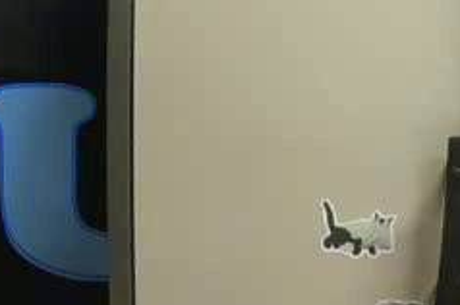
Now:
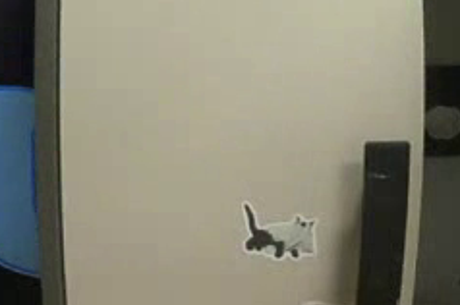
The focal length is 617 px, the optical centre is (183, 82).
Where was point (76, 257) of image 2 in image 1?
[146, 256]
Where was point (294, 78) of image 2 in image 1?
[373, 73]
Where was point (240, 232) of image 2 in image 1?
[318, 229]
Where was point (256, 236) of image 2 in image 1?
[334, 233]
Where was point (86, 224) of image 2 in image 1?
[157, 223]
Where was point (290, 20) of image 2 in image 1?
[369, 14]
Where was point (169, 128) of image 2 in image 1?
[247, 123]
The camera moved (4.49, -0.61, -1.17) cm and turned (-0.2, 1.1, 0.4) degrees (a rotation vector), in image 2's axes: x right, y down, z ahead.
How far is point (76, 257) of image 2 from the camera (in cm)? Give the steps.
Same point in image 1: (146, 256)
Lens distortion: too large to triangulate
Depth ≈ 43.0 cm
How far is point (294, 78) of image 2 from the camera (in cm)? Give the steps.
Same point in image 1: (373, 73)
Lens distortion: too large to triangulate
Depth ≈ 41.9 cm
